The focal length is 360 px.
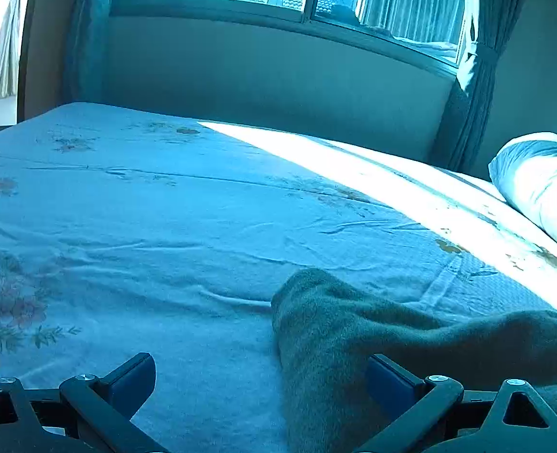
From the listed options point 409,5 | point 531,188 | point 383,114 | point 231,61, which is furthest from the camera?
point 409,5

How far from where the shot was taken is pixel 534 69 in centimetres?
132.9

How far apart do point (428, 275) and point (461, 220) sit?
30.3cm

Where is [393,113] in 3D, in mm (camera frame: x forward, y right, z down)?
(1500, 512, -516)

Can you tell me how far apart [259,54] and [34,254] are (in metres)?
1.30

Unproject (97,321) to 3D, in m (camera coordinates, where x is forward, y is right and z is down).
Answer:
(0.215, -0.123, 0.062)

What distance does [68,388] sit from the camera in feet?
0.26

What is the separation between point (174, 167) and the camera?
536 mm

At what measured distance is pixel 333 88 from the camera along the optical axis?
142.7 cm

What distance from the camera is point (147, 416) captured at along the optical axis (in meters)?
0.16

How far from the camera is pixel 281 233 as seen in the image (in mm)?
381

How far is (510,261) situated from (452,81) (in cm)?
133.6

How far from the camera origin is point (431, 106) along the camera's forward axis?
1.52 meters

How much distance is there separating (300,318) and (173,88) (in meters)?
1.35

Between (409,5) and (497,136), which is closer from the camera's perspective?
(497,136)

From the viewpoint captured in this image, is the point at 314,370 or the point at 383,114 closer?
the point at 314,370

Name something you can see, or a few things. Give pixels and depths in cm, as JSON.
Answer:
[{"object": "floral bed sheet", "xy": [118, 229], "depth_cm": 33.0}]

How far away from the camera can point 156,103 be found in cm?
133.0
